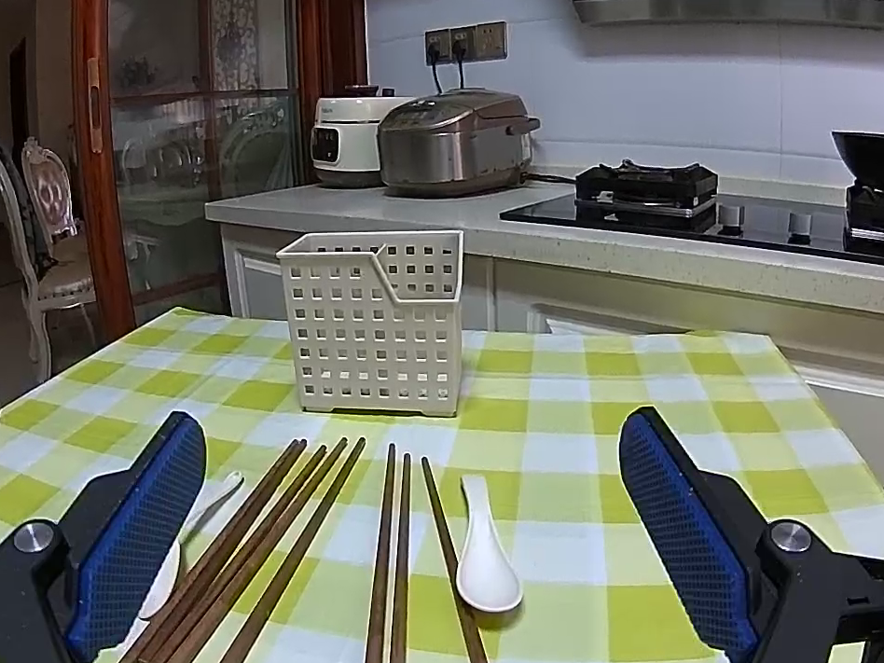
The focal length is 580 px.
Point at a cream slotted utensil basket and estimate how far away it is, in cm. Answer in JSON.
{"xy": [377, 322], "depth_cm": 47.0}
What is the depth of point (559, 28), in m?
1.264
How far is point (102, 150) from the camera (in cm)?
119.1
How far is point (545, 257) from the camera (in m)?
0.755
